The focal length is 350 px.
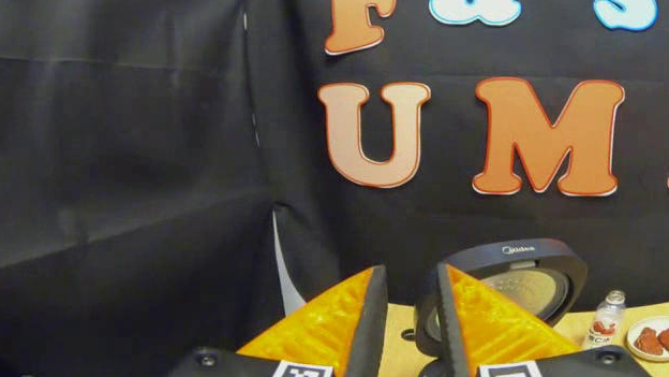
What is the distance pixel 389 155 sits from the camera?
0.844 meters

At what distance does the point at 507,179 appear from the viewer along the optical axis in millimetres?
706

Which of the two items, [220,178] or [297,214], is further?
[297,214]

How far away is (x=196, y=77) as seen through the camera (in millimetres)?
817

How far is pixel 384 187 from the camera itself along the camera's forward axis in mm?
881

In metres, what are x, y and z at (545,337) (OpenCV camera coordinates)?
(0.062, 0.059, 0.086)

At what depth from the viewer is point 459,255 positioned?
1.147ft

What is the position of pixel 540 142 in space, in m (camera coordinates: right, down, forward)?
(0.451, -0.102, 0.648)

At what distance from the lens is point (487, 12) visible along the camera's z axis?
63.7cm

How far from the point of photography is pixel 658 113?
499 mm

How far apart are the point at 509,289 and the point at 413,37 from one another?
67.5cm

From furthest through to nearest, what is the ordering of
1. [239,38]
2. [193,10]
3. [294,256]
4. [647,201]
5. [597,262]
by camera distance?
1. [294,256]
2. [239,38]
3. [193,10]
4. [597,262]
5. [647,201]

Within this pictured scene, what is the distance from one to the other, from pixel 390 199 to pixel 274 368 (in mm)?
817

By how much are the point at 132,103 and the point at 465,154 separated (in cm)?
77.7

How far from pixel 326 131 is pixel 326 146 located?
0.049 metres

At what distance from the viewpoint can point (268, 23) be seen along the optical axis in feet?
3.067

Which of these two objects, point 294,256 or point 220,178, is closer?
point 220,178

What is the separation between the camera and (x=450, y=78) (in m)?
0.715

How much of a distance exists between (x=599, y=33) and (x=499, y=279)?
26.44 inches

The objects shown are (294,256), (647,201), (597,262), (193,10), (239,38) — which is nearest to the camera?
(647,201)

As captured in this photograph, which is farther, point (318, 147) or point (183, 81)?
point (318, 147)

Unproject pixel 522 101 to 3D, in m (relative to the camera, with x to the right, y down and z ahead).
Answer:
(0.411, -0.208, 0.645)

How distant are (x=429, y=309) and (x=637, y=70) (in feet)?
2.410
